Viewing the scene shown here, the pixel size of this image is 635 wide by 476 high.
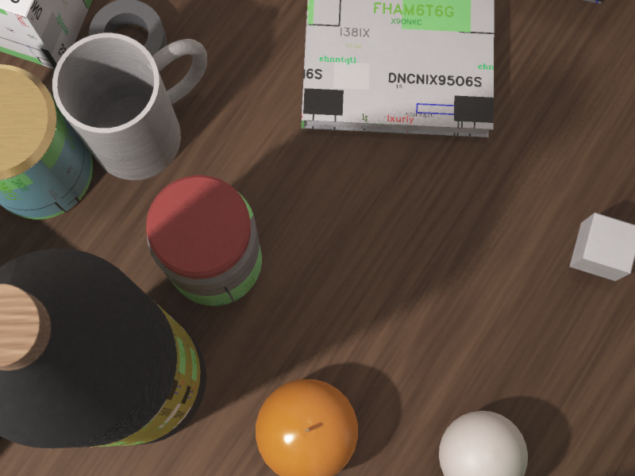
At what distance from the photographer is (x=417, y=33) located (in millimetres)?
674

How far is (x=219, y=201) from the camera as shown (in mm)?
546

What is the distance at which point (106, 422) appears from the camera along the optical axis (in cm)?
39.9

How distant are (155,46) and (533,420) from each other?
0.373m

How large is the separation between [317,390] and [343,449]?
4.0 cm

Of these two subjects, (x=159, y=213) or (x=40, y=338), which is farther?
(x=159, y=213)

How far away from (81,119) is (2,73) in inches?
2.96

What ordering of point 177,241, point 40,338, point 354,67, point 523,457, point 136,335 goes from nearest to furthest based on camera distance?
1. point 40,338
2. point 136,335
3. point 177,241
4. point 523,457
5. point 354,67

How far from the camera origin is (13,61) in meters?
0.684

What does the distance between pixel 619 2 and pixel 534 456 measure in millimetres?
343

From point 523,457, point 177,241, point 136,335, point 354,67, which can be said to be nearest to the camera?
point 136,335

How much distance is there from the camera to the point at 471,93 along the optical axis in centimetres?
66.5

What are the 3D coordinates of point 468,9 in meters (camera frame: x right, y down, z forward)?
(0.110, -0.166, 0.678)

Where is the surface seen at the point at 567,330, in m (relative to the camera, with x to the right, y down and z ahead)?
(0.174, 0.064, 0.649)

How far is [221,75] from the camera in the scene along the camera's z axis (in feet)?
2.245

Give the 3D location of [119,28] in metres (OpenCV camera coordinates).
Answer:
(-0.147, -0.155, 0.691)

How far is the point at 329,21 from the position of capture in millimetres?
675

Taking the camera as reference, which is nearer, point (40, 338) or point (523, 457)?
point (40, 338)

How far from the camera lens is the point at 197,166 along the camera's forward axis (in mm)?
669

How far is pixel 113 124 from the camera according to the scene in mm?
671

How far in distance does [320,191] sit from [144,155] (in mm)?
128

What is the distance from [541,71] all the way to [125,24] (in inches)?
12.20

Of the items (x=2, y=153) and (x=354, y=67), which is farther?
(x=354, y=67)
